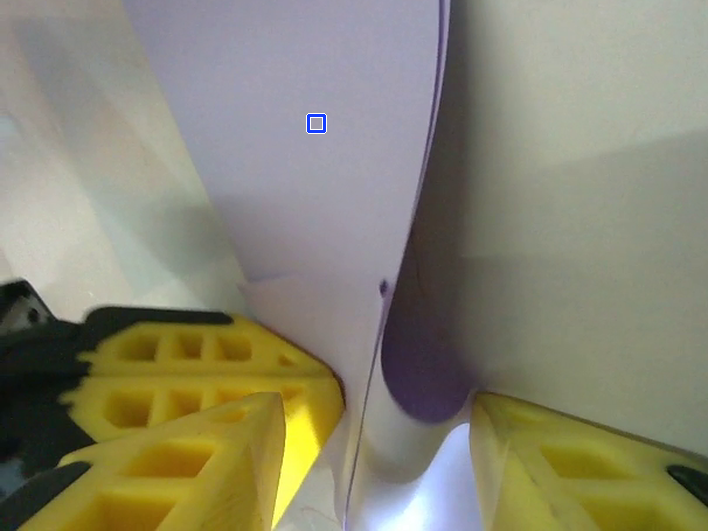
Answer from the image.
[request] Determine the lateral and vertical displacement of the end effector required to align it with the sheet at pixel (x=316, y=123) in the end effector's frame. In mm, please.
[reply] left 13 millimetres and up 53 millimetres
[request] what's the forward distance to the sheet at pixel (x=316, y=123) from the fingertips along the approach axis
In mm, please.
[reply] about 28 millimetres
